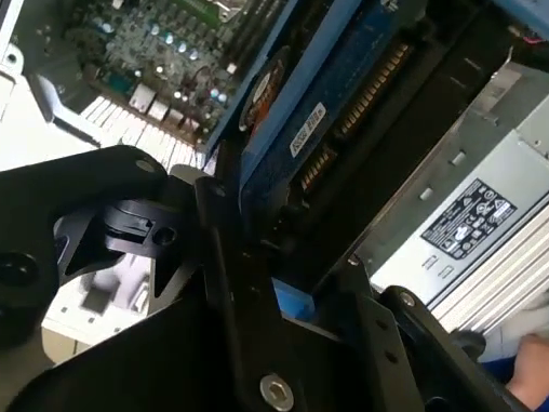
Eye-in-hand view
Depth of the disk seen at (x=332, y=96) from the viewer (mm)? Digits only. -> 106
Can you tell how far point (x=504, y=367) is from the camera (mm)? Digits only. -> 924
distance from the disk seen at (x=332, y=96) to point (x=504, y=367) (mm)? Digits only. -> 1016
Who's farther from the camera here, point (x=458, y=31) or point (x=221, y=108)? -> point (x=221, y=108)
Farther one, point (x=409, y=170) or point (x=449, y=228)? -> point (x=449, y=228)
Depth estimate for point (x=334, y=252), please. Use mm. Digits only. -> 107
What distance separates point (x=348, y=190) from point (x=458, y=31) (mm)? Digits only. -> 40
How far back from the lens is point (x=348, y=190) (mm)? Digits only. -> 101
